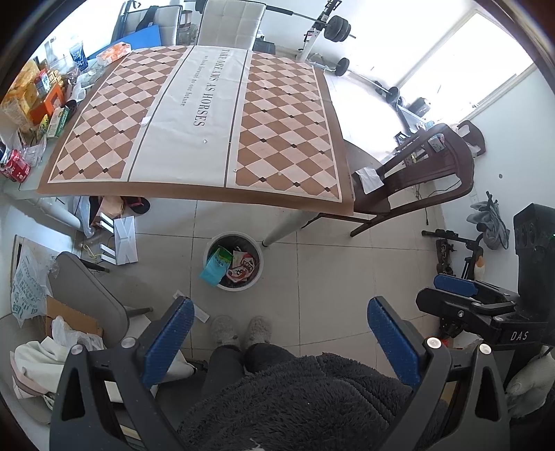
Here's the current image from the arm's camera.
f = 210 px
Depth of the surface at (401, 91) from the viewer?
223.5 centimetres.
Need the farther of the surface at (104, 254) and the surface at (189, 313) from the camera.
The surface at (104, 254).
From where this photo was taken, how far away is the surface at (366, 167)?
103.6 centimetres.
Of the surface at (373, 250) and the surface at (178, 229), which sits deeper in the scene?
The surface at (373, 250).
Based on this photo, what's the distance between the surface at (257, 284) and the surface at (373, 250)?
87.8 centimetres.
